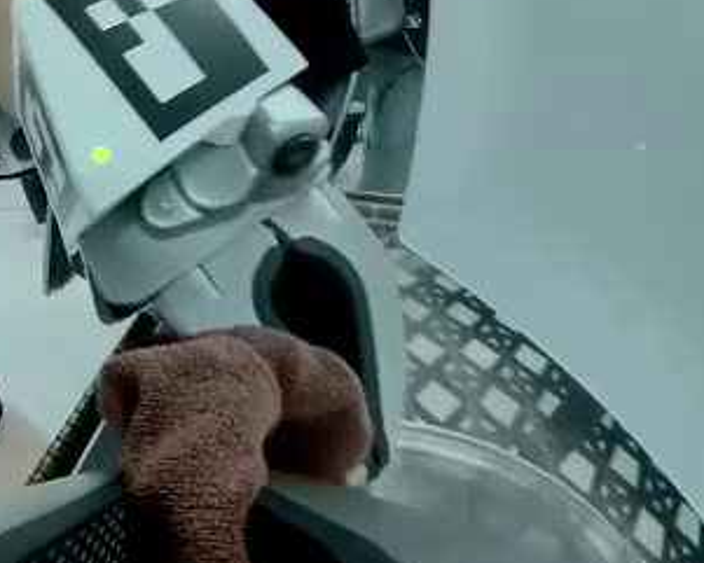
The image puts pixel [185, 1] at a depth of 84mm.
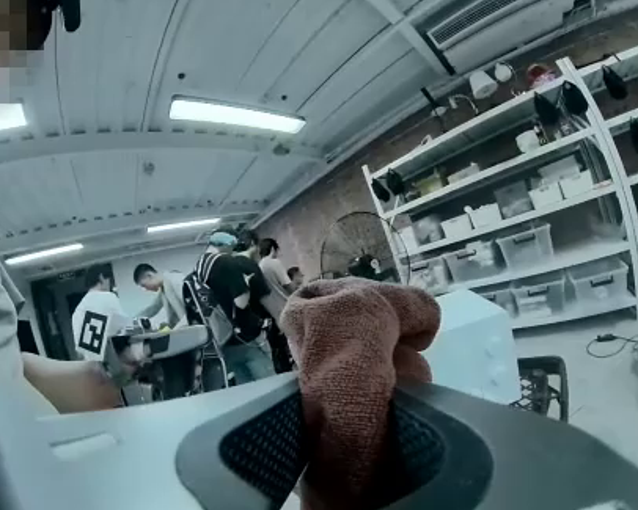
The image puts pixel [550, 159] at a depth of 1375mm.
